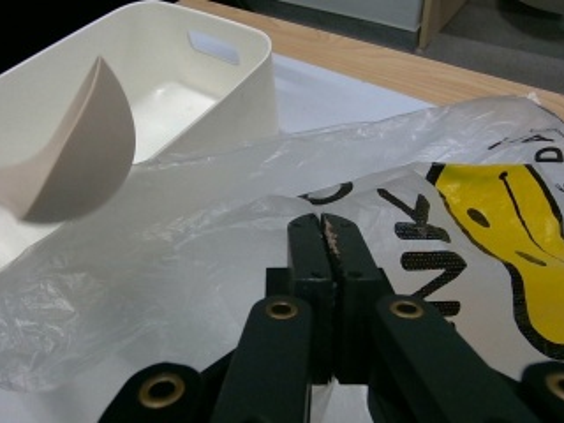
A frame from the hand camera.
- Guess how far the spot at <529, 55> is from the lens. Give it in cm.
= 133.4
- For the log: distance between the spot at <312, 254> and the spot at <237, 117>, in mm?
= 220
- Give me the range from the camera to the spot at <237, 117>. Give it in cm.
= 28.6
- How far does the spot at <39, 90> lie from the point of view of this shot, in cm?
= 35.3
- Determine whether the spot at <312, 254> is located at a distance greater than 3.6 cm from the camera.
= Yes
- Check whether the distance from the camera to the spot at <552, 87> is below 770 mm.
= No
